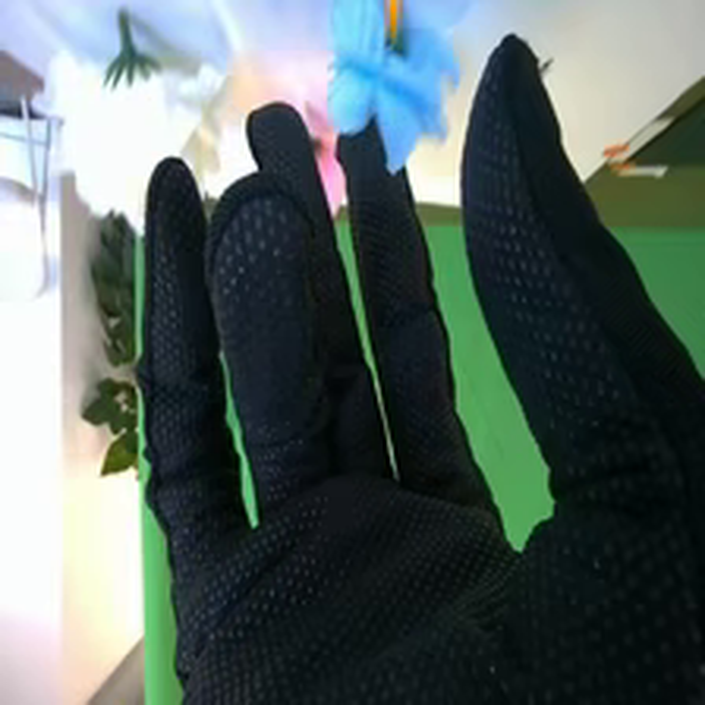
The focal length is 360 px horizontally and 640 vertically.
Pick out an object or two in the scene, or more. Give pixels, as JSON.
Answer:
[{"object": "blue flower", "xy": [366, 80]}, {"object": "pink flower", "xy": [328, 165]}]

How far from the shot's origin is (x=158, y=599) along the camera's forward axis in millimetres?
839
